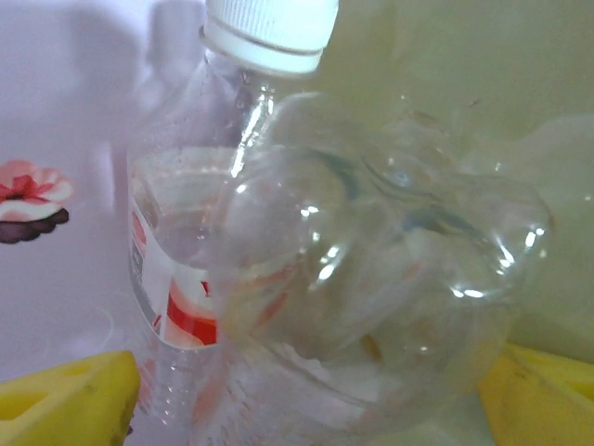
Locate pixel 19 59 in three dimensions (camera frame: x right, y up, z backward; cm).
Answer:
(-9.9, 5.8, -12.6)

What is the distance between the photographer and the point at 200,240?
104 millimetres

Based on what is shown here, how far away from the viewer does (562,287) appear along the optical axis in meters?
0.08

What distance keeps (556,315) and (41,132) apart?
179mm

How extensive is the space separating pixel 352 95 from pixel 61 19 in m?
0.11

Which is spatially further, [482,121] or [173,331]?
[173,331]

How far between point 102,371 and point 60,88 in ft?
0.37

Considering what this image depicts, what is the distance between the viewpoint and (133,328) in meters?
0.21

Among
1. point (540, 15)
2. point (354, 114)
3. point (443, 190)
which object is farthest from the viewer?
point (354, 114)

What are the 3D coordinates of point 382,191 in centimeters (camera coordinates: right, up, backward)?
(2.2, 0.8, -9.4)

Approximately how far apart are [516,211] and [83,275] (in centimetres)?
18.9

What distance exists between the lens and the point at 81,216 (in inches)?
6.52

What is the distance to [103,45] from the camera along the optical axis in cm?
13.8

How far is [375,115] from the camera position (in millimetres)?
109

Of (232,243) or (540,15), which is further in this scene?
(232,243)

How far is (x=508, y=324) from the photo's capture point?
88 mm

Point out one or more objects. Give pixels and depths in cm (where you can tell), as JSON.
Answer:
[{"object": "white-capped bottle", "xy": [176, 242], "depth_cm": 10.6}, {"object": "crumpled clear bottle", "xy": [390, 288]}]

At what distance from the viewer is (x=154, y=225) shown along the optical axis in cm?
11.0
